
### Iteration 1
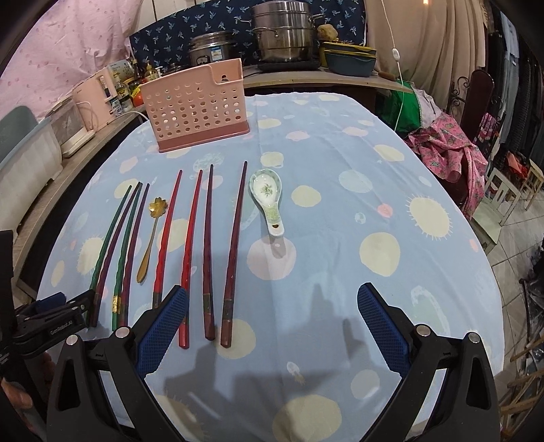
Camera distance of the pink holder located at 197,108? 309 mm.
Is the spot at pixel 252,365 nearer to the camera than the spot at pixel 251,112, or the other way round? The spot at pixel 252,365.
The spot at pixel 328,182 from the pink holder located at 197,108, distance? 259 mm.
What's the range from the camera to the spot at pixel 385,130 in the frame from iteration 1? 355 mm.
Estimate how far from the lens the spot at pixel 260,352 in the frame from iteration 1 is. 140 mm.

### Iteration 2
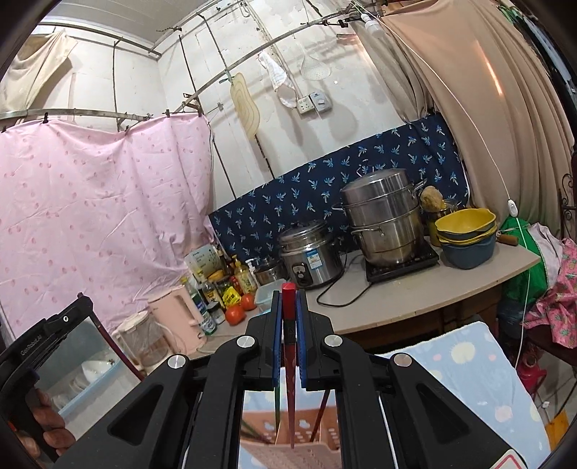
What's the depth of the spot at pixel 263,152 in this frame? 1241 mm.
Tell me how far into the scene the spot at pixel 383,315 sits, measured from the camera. 583 mm.

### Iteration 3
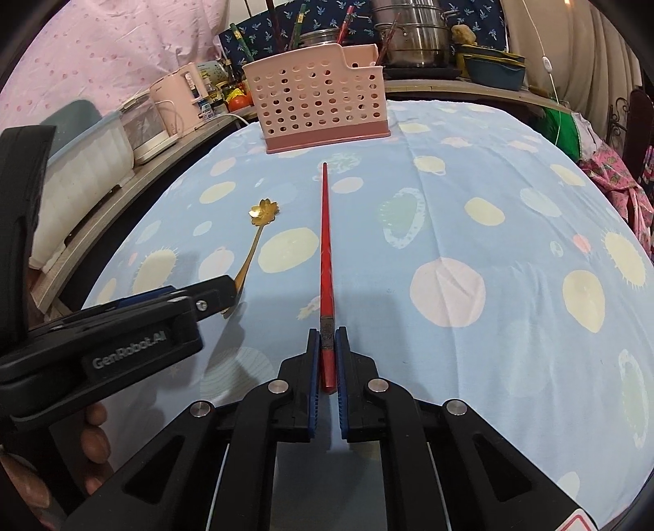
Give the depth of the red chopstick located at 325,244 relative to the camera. 176 mm.
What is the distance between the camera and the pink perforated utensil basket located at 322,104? 284 mm.
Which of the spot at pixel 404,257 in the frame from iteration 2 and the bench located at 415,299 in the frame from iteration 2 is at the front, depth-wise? The bench located at 415,299 in the frame from iteration 2.
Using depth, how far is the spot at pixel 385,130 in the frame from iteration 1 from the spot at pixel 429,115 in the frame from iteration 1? 704 mm.

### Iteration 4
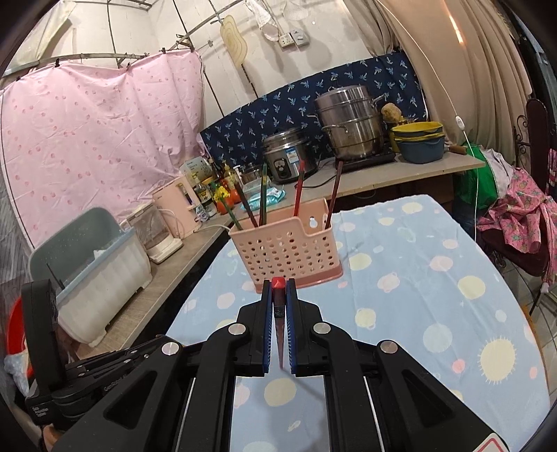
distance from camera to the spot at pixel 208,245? 719 mm.
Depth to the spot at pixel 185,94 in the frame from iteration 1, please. 283 mm.
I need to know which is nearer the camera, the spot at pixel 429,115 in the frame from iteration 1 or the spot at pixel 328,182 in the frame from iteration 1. The spot at pixel 328,182 in the frame from iteration 1.
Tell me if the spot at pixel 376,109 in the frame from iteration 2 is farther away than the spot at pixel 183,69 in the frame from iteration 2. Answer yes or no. No.
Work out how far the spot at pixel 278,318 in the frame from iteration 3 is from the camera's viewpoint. 146 mm.
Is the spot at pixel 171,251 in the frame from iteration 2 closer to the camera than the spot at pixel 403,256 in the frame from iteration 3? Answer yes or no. No.
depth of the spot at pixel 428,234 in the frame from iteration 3 167 mm.
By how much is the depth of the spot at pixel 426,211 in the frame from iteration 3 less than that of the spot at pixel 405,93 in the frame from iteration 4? 652 mm.
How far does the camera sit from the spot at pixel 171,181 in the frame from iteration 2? 1055 mm.
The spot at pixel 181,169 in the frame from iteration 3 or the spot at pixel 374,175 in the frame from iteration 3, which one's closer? The spot at pixel 374,175 in the frame from iteration 3.
